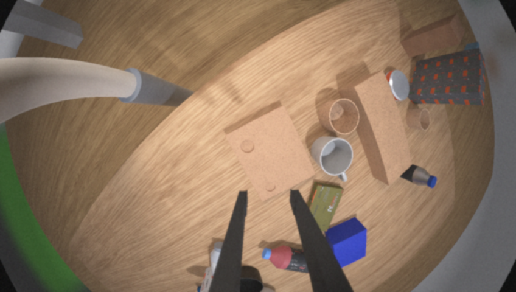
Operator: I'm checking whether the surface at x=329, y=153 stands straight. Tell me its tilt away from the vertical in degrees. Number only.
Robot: 90
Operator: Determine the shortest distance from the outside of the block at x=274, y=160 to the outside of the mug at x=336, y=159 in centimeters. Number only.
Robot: 1.0
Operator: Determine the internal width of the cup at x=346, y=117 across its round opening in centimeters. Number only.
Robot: 6.9
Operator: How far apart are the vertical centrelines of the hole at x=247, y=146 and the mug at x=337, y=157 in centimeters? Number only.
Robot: 17.9
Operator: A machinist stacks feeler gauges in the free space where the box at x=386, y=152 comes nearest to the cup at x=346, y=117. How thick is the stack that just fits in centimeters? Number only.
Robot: 0.9
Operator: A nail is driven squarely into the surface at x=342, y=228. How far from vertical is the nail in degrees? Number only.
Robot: 90
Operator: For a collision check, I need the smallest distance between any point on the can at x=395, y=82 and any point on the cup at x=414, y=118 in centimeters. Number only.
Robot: 5.3
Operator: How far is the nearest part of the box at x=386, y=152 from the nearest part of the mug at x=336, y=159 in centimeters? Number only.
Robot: 6.4
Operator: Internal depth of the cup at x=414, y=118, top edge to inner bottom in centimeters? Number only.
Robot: 5.5
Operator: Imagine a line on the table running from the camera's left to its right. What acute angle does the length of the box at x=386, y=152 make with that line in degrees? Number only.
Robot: 59
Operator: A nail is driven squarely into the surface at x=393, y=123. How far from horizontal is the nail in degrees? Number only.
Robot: 90
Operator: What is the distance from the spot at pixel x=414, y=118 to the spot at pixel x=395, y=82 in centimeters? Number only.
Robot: 12.4
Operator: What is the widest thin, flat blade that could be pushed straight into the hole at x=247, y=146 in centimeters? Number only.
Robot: 2.8
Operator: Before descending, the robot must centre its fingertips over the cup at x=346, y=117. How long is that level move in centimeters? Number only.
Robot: 18.8
